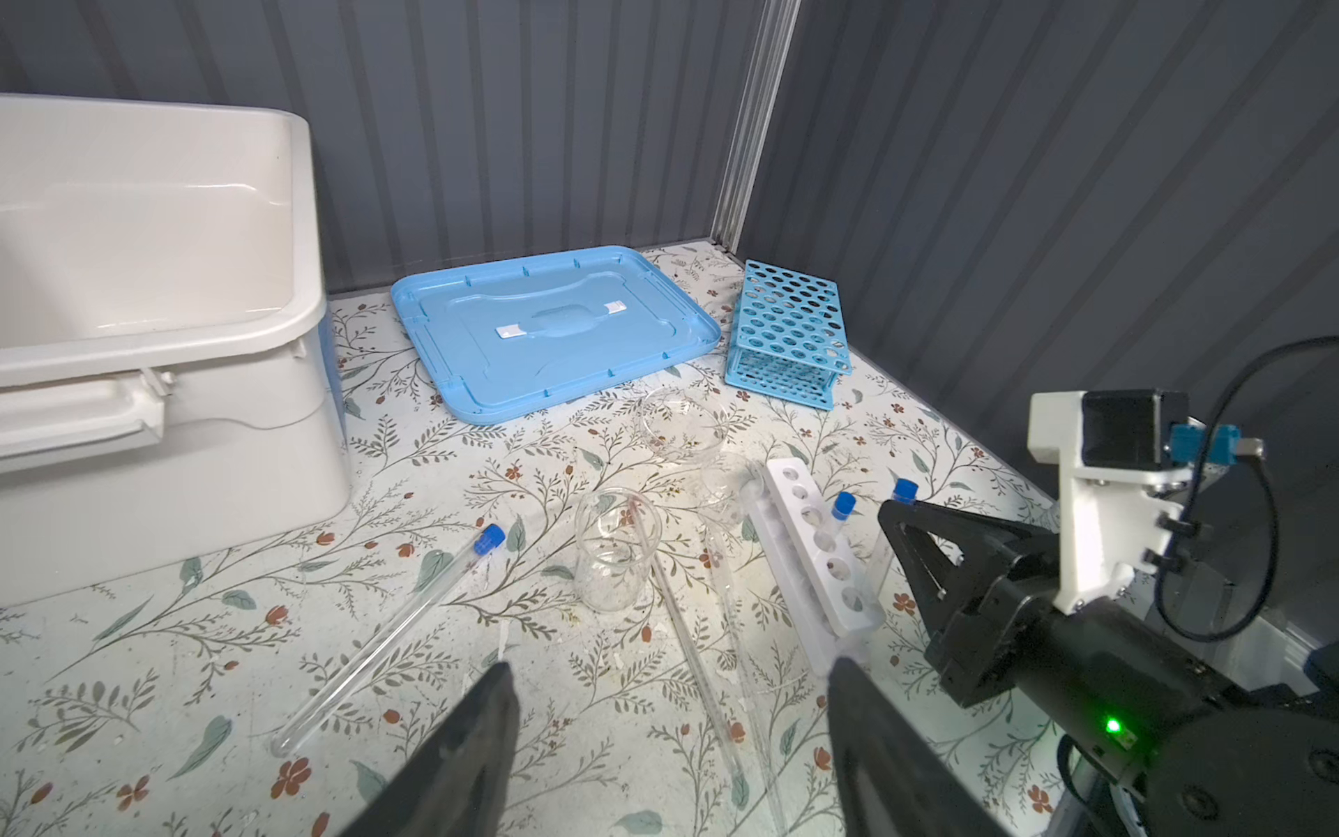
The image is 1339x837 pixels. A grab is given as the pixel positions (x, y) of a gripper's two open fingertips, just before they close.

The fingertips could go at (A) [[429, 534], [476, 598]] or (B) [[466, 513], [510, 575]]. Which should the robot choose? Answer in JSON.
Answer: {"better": "B", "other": "misses"}

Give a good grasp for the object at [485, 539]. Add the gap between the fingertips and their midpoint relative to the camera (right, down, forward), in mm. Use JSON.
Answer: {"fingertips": [[475, 523], [500, 563]], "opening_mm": 39, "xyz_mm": [-138, 87, 354]}

